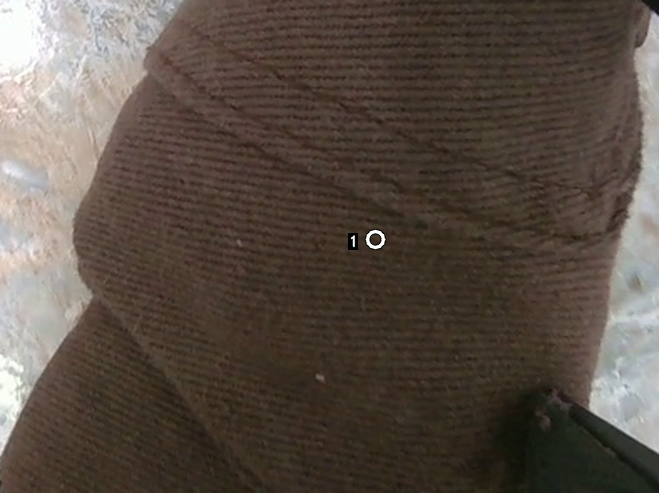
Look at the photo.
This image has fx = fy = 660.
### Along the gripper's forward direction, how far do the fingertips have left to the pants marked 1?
The pants marked 1 is 0.4 inches ahead.

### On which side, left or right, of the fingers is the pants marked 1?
For the pants marked 1, it's right.

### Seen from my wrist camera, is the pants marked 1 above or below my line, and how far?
A correction of 1.0 inches up.

